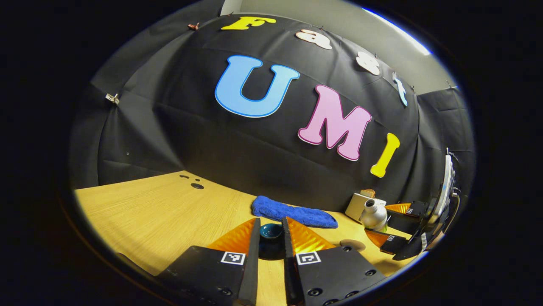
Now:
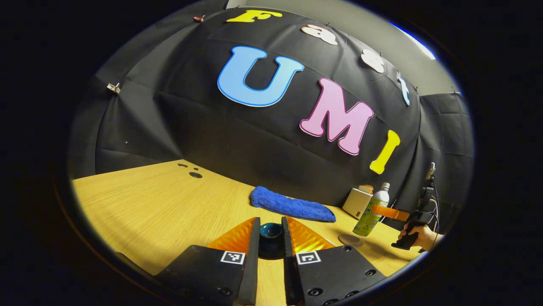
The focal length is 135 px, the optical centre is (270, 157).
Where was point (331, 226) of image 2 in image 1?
[333, 232]
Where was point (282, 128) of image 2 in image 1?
[280, 137]
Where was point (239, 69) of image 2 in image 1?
[235, 79]
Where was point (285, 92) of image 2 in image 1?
[282, 102]
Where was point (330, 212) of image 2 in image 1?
[332, 218]
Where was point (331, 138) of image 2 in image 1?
[329, 145]
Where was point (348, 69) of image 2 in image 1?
[344, 73]
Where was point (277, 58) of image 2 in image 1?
[273, 67]
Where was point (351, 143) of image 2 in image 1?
[350, 148]
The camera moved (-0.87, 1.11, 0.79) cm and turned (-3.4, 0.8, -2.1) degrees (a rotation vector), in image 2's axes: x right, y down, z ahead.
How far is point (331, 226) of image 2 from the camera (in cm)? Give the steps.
In image 1: (333, 232)
Lens distortion: too large to triangulate
Depth by eye ≈ 38.1 cm
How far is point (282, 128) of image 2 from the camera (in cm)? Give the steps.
In image 1: (280, 137)
Lens distortion: small
With the camera's turn undone = (280, 137) rotated by (3.4, -0.8, 2.1) degrees = (279, 129)
Parallax in x = 279 - 282 = -3 px, too small to triangulate
Depth by eye ≈ 53.3 cm
